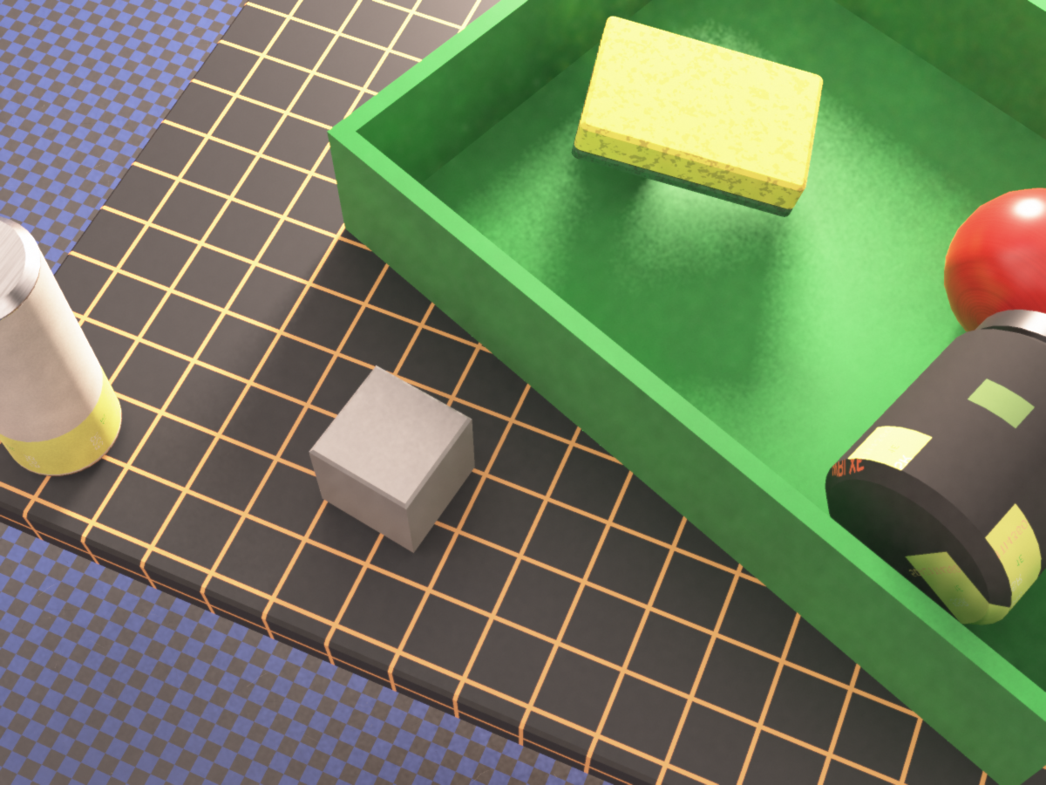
Query: What distance separates point (x=388, y=579) from the sponge near (x=699, y=117)? No need to be exact. Tell me briefly.
Result: Looks like 10 inches.
Query: Say the depth of the cube near (x=394, y=458). No need to be exact. Tell me briefly.
Result: Close to 23 inches.
Query: Which one is more in the foreground, point (x=242, y=761) or the sponge near (x=699, y=117)? Tell me briefly.
Result: Should be the sponge near (x=699, y=117).
Query: How far into the scene is point (x=625, y=315), counting from the camera? No need to be exact. Tell me briefly.
Result: The depth is 27 inches.
